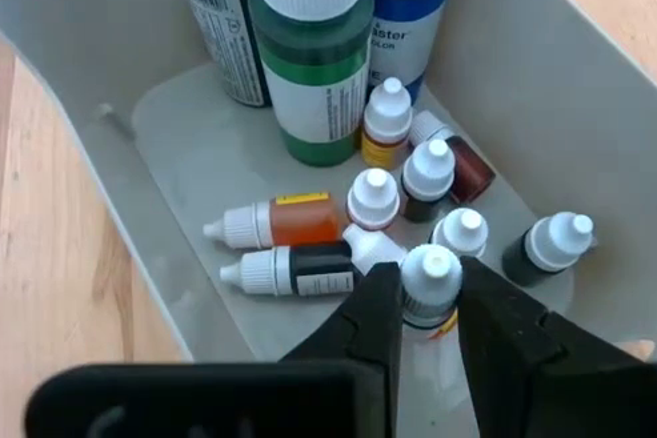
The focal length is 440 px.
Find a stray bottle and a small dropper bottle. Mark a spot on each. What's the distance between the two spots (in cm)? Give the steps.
Stray bottle: at (305, 270), depth ≈ 14.7 cm
Small dropper bottle: at (459, 233), depth ≈ 13.5 cm
Difference across the image ≈ 5.1 cm
Depth difference = 14.7 − 13.5 = 1.2 cm
Total distance = √(difference across the image² + depth difference²) = √(5.1² + 1.2²) = 5.2 cm
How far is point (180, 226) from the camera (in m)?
0.169
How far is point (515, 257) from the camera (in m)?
0.158
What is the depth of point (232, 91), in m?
0.184
